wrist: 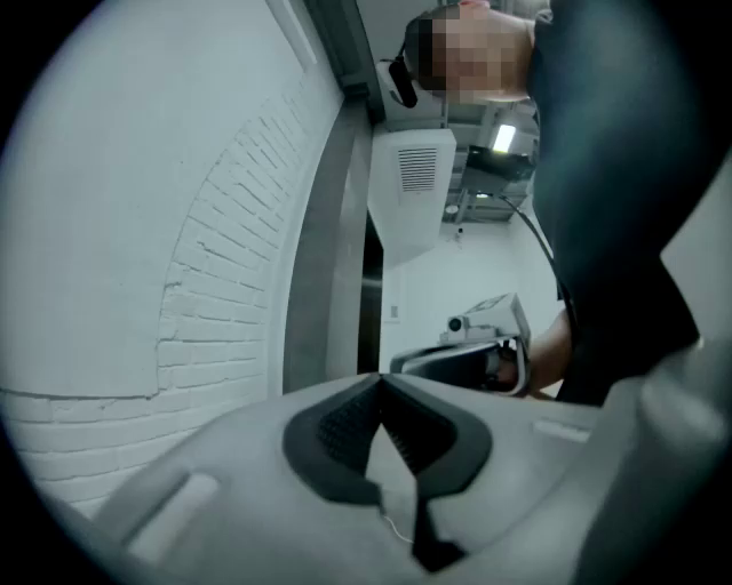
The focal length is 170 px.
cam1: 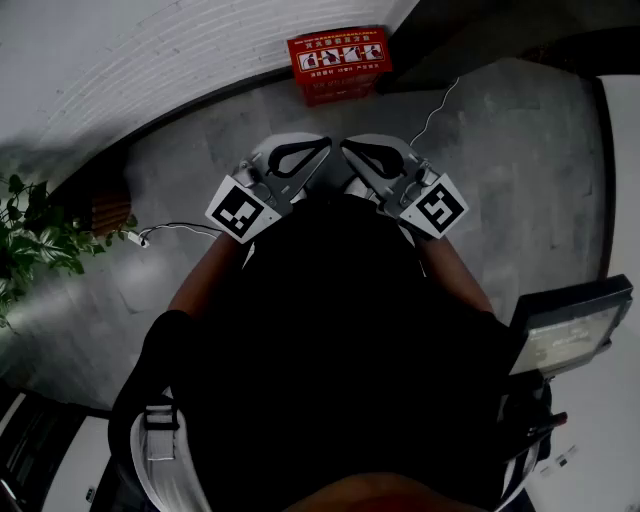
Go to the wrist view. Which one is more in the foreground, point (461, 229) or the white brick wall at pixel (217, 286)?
The white brick wall at pixel (217, 286).
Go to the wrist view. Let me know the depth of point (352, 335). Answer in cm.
87.6 centimeters.
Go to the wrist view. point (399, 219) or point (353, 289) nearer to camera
Point (353, 289).
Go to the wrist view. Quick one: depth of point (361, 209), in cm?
103.4 centimeters.
